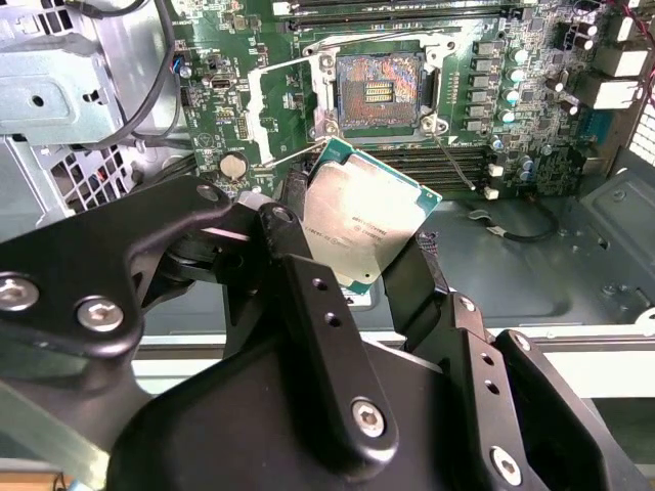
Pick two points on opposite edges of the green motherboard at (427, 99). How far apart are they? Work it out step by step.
Real span ≈ 28.1 cm
Edge pixels: (182, 99), (599, 99)
Apparent span = 599 - 182 = 417 px
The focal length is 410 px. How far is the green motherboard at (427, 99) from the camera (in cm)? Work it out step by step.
Distance = focal length * real span / apparent span = 410 * 28.1 / 417 = 27.6 cm
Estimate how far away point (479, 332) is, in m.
0.110
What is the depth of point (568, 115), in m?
0.291
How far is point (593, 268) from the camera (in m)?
0.255
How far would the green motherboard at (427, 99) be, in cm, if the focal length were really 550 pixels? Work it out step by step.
Distance = focal length * real span / apparent span = 550 * 28.1 / 417 = 37.1 cm
